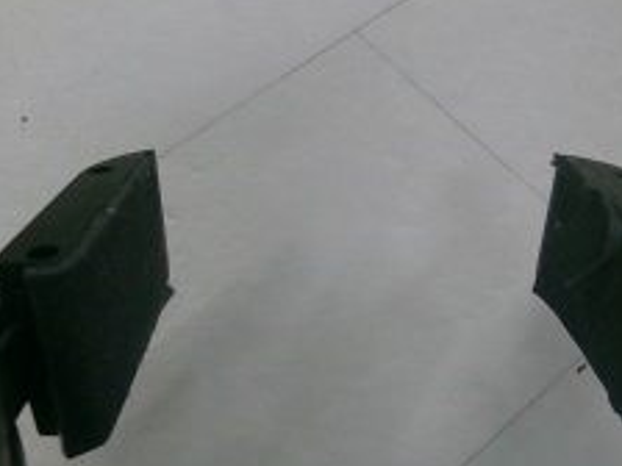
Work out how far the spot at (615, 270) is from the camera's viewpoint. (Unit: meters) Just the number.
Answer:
0.085
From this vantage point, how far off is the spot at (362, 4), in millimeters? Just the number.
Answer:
160
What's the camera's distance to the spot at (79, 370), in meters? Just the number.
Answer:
0.077
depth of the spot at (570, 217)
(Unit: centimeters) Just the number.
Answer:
9.6
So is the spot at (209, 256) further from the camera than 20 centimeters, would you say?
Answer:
No.
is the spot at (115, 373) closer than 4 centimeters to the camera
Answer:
No.
